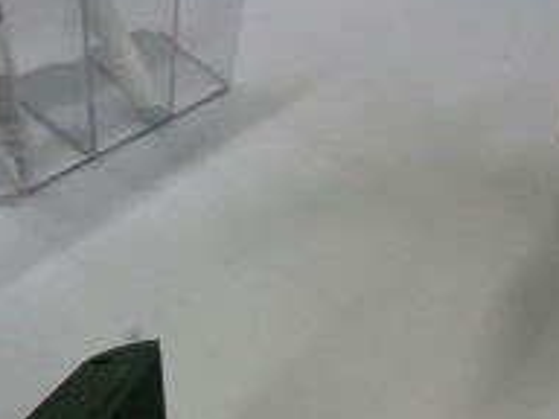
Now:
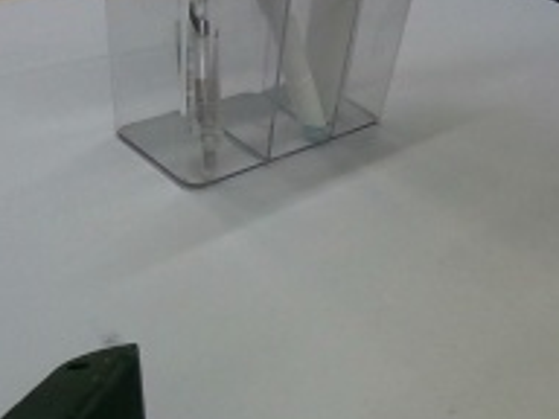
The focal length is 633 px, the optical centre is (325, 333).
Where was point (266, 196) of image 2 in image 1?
[95, 203]
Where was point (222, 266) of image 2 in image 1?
[42, 307]
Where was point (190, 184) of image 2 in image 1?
[0, 197]
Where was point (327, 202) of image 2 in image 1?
[167, 204]
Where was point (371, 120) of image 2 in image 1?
[219, 87]
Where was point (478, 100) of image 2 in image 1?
[345, 48]
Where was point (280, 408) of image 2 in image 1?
out of view
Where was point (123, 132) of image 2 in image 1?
out of view
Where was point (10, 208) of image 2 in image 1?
out of view
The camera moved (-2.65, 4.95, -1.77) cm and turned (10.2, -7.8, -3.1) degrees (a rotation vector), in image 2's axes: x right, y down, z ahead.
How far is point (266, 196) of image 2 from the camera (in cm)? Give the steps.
Match in image 1: (95, 203)
Lens distortion: small
Without the rotation = (95, 203) rotated by (-10.2, 7.8, 3.1) degrees = (196, 311)
Parallax in y = 311 - 196 = 115 px
Pixels from centre = 311 - 333 = -22 px
Depth = (focal length · move down - pixels from centre · move ahead) / parallax = (633 · 4.95 - (-22) · (-1.77)) / 115 = (3133.35 - 38.94) / 115 = 3094.41 / 115 = 26.9 cm
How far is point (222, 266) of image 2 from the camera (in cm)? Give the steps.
Match in image 1: (42, 307)
Lens distortion: small
Without the rotation = (42, 307) rotated by (-10.2, 7.8, 3.1) degrees = (137, 406)
Parallax in y = 406 - 266 = 140 px
Pixels from centre = 406 - 333 = 73 px
Depth = (focal length · move down - pixels from centre · move ahead) / parallax = (633 · 4.95 - 73 · (-1.77)) / 140 = (3133.35 - (-129.21)) / 140 = 3262.56 / 140 = 23.3 cm
